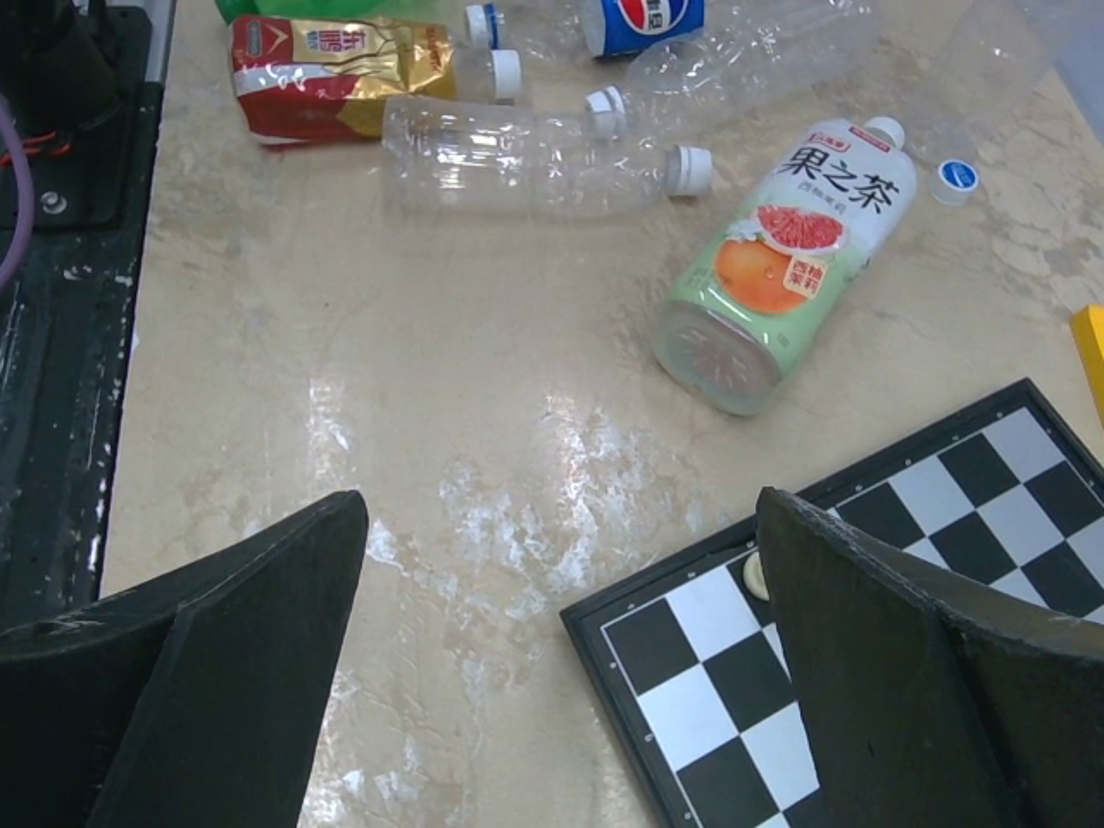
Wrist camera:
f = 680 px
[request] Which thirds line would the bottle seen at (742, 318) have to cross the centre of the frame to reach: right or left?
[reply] left
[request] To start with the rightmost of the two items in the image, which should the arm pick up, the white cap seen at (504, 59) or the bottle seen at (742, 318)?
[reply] the bottle
